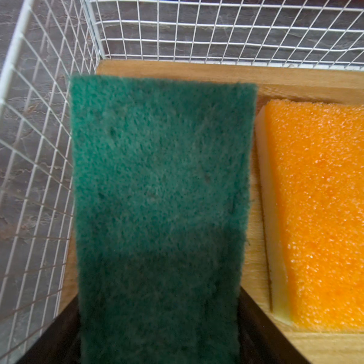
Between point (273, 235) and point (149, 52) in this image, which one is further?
point (149, 52)

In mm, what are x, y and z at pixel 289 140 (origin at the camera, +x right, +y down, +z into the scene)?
(61, -22, 125)

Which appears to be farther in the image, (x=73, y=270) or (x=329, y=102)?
(x=329, y=102)

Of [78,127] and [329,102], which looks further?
[329,102]

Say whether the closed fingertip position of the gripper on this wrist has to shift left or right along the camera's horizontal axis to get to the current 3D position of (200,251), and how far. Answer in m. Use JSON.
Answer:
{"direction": "right", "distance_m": 0.017}

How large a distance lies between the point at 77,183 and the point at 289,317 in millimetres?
111

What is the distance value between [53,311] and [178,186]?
0.11 meters

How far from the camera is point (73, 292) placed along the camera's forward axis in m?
0.11

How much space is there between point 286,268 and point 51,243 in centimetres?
13.6

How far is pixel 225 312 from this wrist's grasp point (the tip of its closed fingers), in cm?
2.9

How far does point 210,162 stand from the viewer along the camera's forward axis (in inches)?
3.03

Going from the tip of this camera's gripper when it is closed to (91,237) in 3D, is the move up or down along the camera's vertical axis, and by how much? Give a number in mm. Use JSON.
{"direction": "up", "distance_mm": 32}

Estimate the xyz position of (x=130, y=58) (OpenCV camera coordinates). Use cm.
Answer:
(-4.2, -9.2, 15.9)

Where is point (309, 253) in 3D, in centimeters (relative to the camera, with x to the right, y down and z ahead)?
(6.2, 3.3, 10.8)

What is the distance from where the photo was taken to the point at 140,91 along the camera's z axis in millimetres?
69

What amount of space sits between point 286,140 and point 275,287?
0.247ft

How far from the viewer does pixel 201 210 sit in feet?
0.26

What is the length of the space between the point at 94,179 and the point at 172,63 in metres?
0.13

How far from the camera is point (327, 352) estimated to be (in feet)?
0.38

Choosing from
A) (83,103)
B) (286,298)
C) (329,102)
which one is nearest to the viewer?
(83,103)

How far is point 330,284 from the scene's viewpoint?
0.343 ft

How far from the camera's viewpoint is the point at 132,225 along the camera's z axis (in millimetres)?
73

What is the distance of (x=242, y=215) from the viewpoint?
8.1 cm

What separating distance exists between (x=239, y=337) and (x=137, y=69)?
0.17m

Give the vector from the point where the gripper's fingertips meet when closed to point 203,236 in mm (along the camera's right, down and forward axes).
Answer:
(18, -31, -15)

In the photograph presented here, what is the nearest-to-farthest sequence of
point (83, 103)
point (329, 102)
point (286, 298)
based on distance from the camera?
1. point (83, 103)
2. point (286, 298)
3. point (329, 102)

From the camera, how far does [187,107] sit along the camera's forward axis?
0.07 meters
